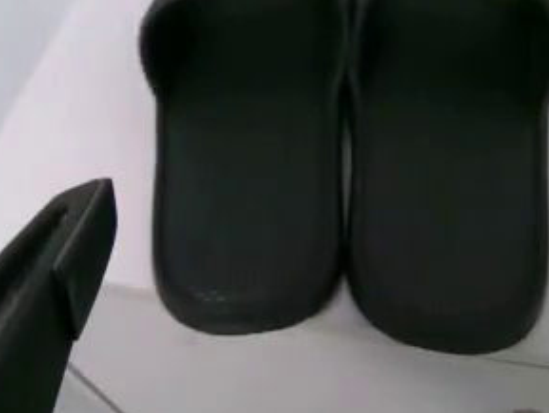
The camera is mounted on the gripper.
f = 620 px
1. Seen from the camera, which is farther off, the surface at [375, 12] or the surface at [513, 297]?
surface at [375, 12]
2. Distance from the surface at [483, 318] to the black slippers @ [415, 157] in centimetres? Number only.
6.9
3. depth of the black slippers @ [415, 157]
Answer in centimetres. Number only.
24.7
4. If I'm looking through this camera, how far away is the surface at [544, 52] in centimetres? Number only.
24.9
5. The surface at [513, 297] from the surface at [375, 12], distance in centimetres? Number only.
13.2
